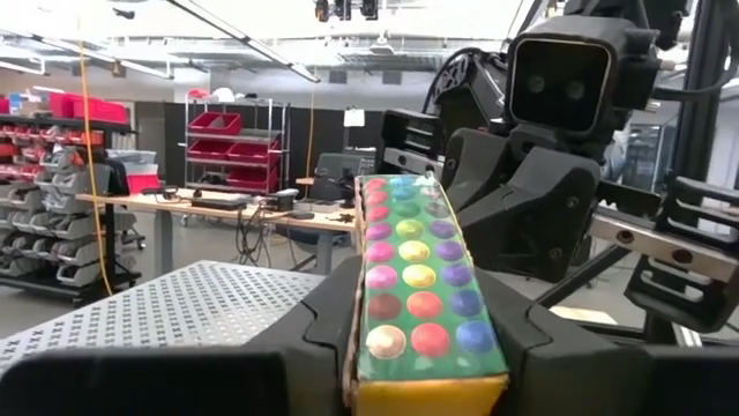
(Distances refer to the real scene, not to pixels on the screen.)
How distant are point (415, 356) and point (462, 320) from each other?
1.2 centimetres

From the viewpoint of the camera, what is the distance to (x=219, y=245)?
3503 mm

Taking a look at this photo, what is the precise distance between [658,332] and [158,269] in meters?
2.84

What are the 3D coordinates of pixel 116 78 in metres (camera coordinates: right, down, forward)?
(-3.533, -1.837, 5.096)

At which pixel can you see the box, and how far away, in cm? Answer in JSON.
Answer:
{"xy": [417, 288], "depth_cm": 7.7}

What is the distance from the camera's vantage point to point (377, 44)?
467.8 centimetres

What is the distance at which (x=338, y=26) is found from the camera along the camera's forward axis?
15.264 ft

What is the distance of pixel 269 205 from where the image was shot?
2151 millimetres

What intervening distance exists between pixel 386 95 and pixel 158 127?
3.11 m

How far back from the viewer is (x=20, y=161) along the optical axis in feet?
8.27

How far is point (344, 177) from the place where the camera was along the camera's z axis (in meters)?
2.50

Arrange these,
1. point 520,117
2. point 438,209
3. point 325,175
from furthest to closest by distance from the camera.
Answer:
point 325,175, point 520,117, point 438,209

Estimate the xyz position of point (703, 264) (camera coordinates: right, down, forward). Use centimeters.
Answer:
(12.7, 2.0, 14.2)

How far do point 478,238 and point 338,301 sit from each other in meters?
0.08

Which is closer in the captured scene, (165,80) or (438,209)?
(438,209)

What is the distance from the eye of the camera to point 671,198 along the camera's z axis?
0.501ft

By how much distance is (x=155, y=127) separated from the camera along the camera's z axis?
5.04 m

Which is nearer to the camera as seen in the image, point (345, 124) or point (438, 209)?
point (438, 209)
